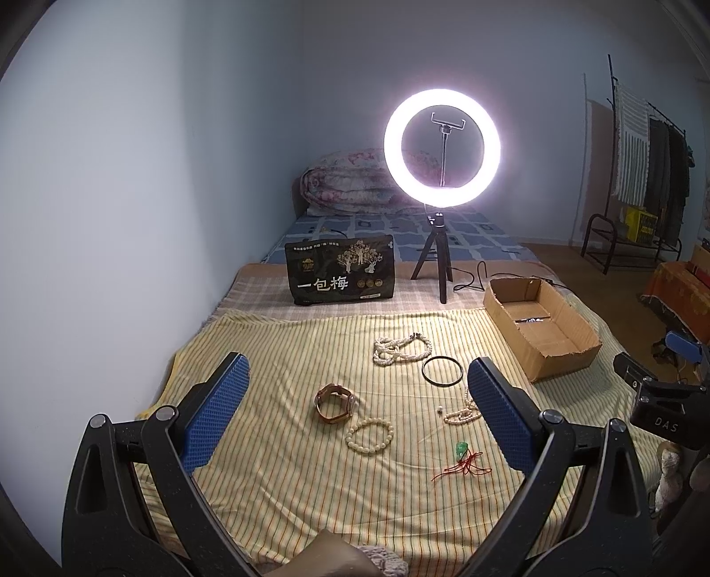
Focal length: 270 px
Question: Which has the larger distance to the camera, the spot at (337, 243) or the spot at (289, 448)?
Answer: The spot at (337, 243).

Question: Would the spot at (242, 471) be more than 11 centimeters from the camera in this shot? Return a boolean.
Answer: True

Question: Report the depth value at the spot at (404, 212).
Answer: 135.7 centimeters.

Question: For this image, determine the depth of the spot at (124, 232).
Answer: 31.3 centimeters.

Question: What's the distance to the spot at (479, 271) from the camera position?
Answer: 75.0 centimeters.

Question: What's the camera depth reading for the spot at (170, 114)?
Answer: 37.5 centimeters.

Question: What's the 3D distance the spot at (404, 212) to the spot at (124, 232)?
Answer: 124.3 centimeters.

